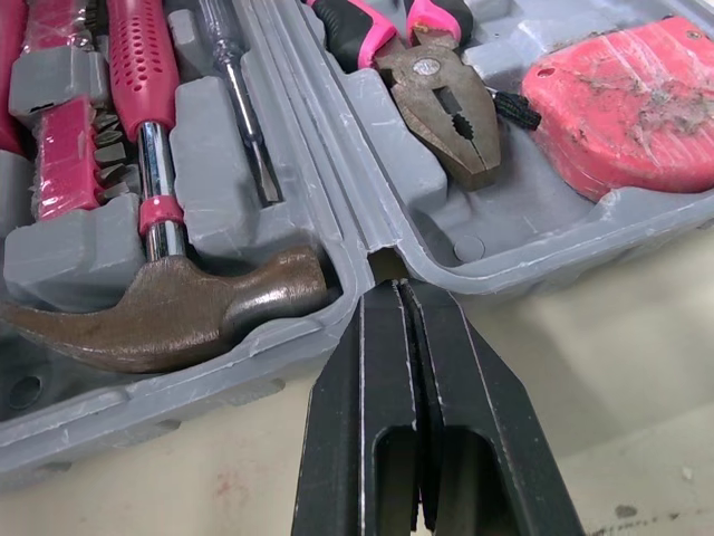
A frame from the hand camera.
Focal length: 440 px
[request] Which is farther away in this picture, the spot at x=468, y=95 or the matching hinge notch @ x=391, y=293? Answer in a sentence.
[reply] My answer is the spot at x=468, y=95.
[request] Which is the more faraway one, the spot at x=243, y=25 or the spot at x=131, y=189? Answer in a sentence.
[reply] The spot at x=243, y=25 is deeper.
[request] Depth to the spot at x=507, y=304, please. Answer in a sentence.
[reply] The camera is 111 mm from the spot at x=507, y=304.
